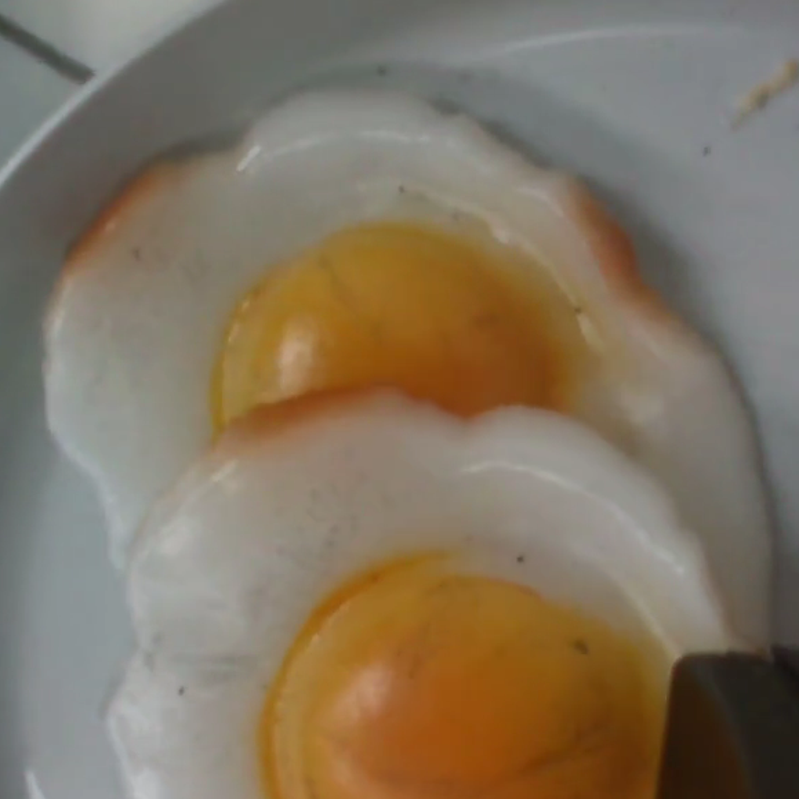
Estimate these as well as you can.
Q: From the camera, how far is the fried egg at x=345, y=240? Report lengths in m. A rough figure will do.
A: 0.14 m
